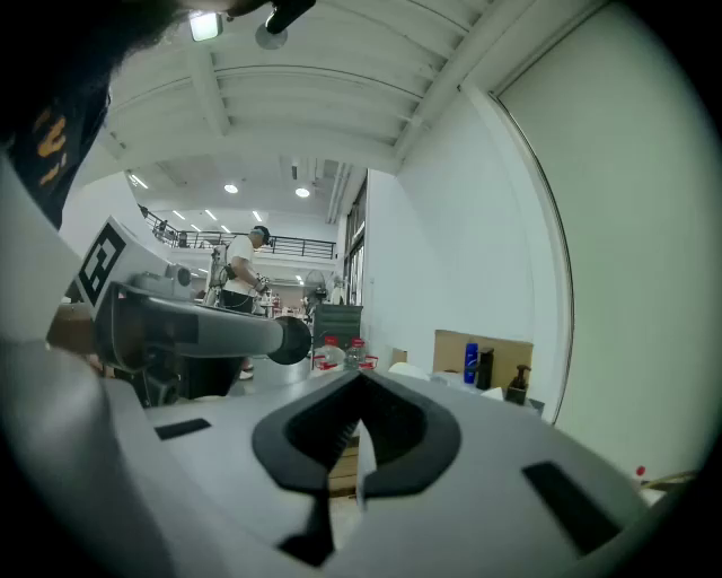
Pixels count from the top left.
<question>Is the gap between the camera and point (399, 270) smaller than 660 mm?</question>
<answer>No</answer>
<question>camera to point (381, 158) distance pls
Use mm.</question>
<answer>Depth: 1562 mm.</answer>
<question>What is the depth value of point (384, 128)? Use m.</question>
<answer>Around 1.379 m.</answer>
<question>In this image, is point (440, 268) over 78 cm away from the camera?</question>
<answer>Yes</answer>
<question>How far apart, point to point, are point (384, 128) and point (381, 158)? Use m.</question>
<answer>They're about 0.333 m apart.</answer>
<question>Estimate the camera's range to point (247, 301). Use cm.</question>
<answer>Roughly 167.6 cm from the viewpoint.</answer>
